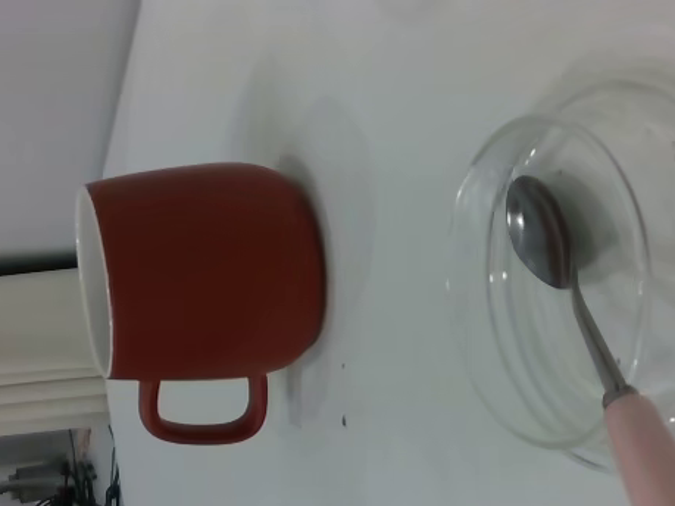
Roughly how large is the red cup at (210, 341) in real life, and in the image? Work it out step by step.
Real size ~ 12.5 cm
Opposite edges: (189, 167), (223, 443)
Size in pixels = sqrt((223 - 189)**2 + (443 - 167)**2) = 278 px
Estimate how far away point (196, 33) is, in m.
0.499
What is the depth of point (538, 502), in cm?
25.0
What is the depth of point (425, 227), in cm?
28.9
